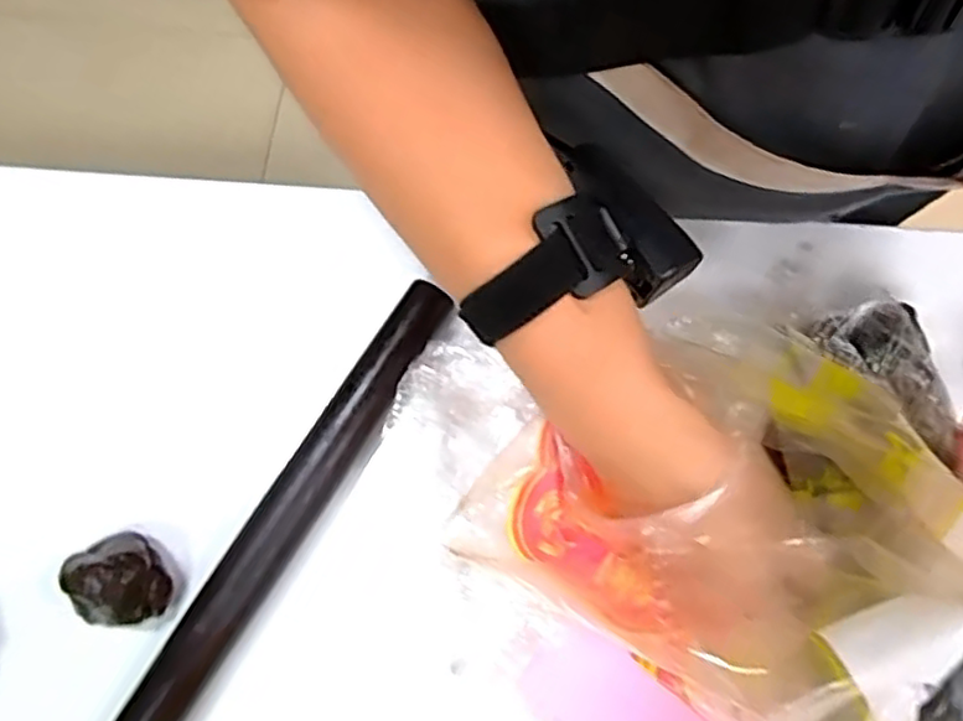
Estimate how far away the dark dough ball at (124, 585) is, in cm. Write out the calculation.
Edges: (73, 608), (164, 560)
True size: about 4.6 cm
Size in the image = sqrt((164 - 73)^2 + (608 - 560)^2) = 103 px
Focal length: about 770 px
Depth = focal length * true size / size in the image = 770 * 4.6 / 103 = 34.4 cm
